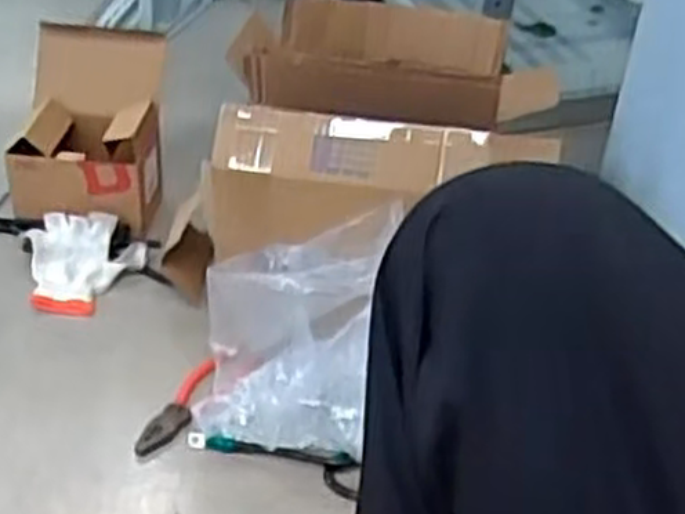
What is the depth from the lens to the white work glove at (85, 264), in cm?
131.0
